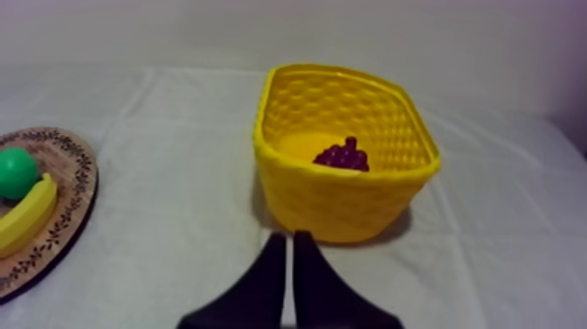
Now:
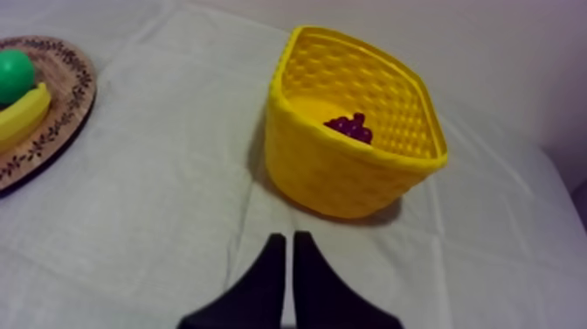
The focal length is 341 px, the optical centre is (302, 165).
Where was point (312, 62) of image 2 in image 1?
[294, 99]
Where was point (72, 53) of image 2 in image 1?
[69, 139]
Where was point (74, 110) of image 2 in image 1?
[81, 194]
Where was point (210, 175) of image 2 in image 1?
[219, 230]
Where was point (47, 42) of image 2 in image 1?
[43, 132]
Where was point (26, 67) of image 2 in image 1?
[27, 162]
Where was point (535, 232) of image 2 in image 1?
[554, 205]
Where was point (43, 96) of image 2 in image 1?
[49, 186]
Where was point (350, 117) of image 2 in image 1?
[342, 143]
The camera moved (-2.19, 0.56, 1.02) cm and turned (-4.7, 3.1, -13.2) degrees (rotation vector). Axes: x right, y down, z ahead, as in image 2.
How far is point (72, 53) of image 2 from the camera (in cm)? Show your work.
Same point in image 1: (69, 139)
Lens distortion: too large to triangulate
Depth by eye ≈ 35.9 cm
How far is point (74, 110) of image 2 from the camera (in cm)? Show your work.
Same point in image 1: (81, 194)
Lens distortion: too large to triangulate
Depth by eye ≈ 30.4 cm
